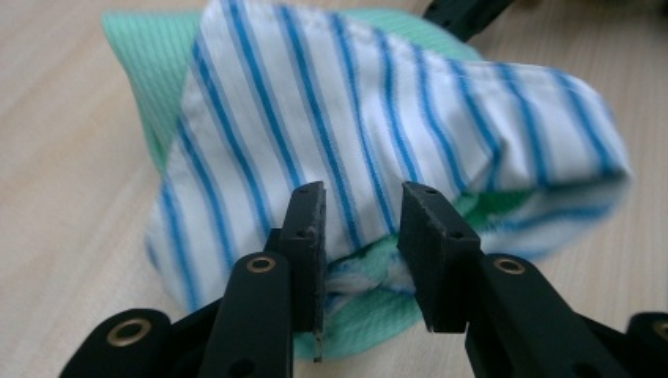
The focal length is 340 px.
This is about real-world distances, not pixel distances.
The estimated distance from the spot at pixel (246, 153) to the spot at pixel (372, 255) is 5.8cm.
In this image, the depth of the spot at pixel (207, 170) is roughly 12.5cm.
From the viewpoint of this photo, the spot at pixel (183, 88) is 11.8cm away.
